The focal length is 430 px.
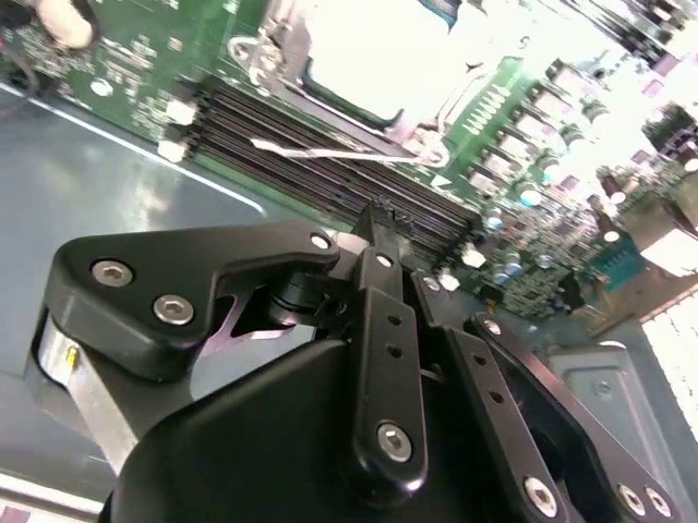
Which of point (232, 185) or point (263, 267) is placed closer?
point (263, 267)

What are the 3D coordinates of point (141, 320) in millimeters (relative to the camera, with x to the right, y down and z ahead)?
(-32, 10, 66)

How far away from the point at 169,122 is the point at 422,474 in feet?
0.568

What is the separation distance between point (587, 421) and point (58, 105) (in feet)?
0.778

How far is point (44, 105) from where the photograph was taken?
19.4 centimetres

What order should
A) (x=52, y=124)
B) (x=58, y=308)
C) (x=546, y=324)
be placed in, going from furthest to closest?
(x=546, y=324) > (x=52, y=124) > (x=58, y=308)

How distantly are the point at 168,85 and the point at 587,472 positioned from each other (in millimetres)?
201

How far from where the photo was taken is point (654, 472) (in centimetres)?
15.7

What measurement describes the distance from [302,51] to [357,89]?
0.082 ft

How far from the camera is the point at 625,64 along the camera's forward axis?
0.523 feet

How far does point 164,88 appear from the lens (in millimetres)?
189

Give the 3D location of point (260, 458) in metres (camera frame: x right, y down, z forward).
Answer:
(-0.012, 0.027, 0.059)

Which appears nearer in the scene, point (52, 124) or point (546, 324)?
point (52, 124)

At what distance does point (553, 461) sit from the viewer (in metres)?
0.090

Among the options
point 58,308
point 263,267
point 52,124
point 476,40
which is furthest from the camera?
point 52,124

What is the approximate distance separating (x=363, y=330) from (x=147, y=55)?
0.536ft

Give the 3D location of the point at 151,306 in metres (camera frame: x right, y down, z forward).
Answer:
(-0.032, 0.008, 0.070)

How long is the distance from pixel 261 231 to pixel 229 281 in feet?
0.062

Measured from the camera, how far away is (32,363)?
0.076m

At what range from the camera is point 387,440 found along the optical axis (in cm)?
6.2

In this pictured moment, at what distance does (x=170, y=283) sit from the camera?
0.076 meters

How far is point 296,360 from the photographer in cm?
7.9

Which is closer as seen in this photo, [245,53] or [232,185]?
[245,53]
